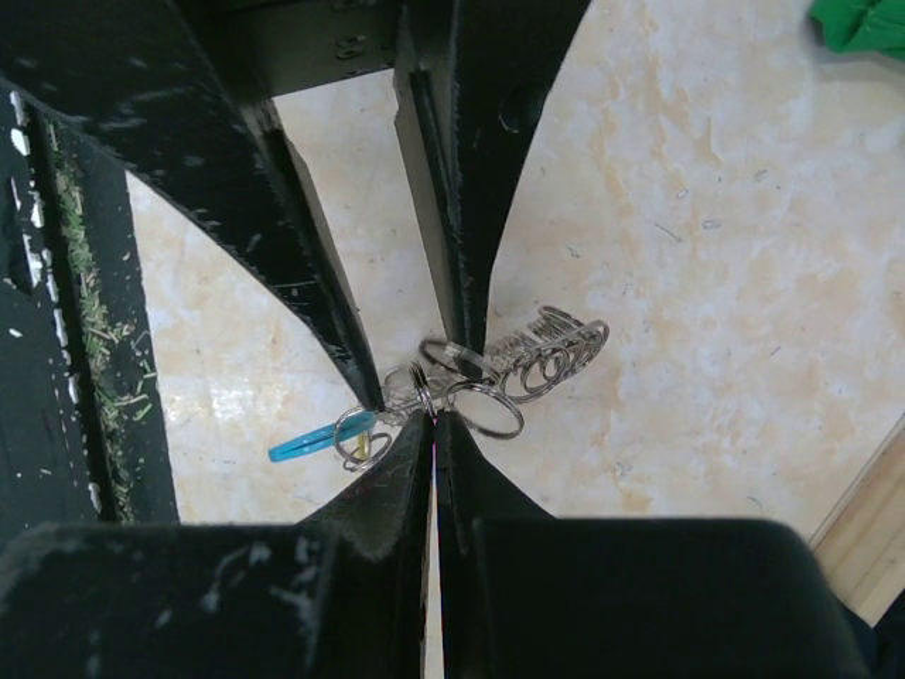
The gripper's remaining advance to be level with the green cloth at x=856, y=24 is 0.216m.
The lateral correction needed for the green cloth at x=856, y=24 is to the right.
